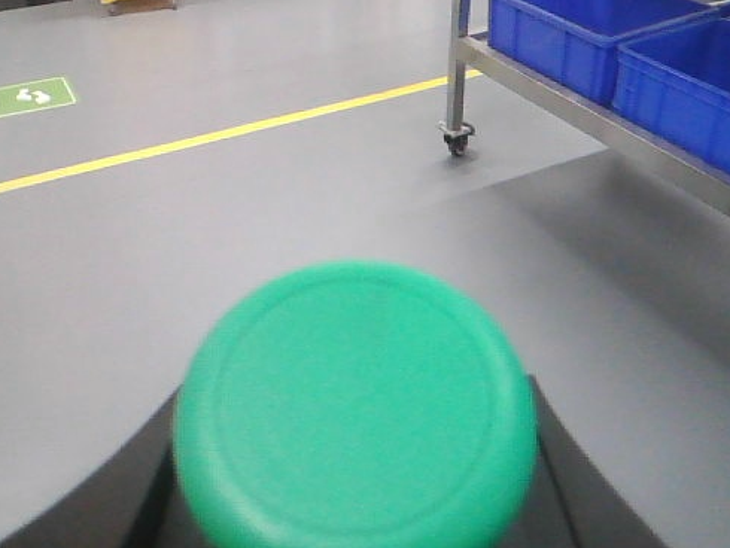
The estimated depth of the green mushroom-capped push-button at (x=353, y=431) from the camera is 8 centimetres.
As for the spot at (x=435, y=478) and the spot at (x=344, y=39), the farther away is the spot at (x=344, y=39).
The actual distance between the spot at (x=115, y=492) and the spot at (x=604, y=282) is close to 178 centimetres.
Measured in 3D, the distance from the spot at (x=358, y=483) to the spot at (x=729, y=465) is 147 centimetres.
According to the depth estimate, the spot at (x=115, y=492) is 9 centimetres from the camera.
